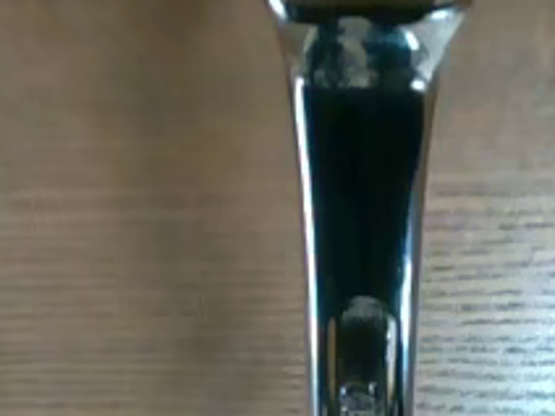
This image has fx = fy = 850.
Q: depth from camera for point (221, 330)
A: 16.7 cm
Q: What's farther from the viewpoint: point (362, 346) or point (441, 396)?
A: point (441, 396)
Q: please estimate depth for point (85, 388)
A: 17.5 cm
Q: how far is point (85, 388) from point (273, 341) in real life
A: 4.0 cm
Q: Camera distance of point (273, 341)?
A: 16.7 cm
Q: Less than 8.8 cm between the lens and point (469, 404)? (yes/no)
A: no
